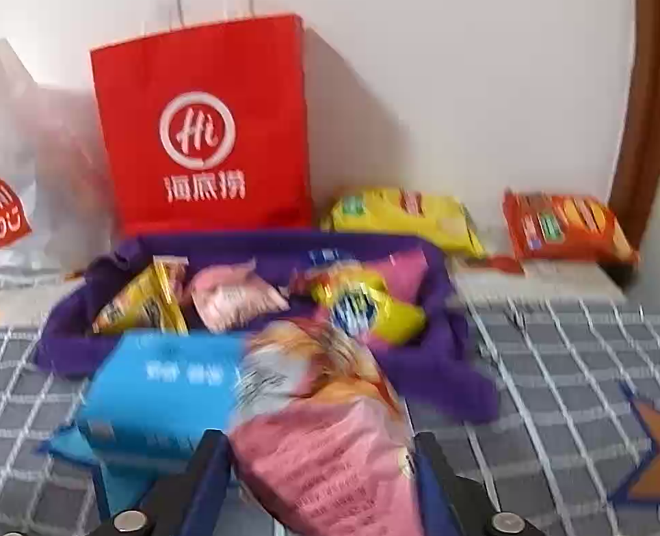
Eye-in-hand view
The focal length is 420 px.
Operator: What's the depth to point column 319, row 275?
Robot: 36.4 centimetres
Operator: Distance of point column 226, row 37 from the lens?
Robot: 36.5 centimetres
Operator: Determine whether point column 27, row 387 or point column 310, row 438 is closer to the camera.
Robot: point column 310, row 438
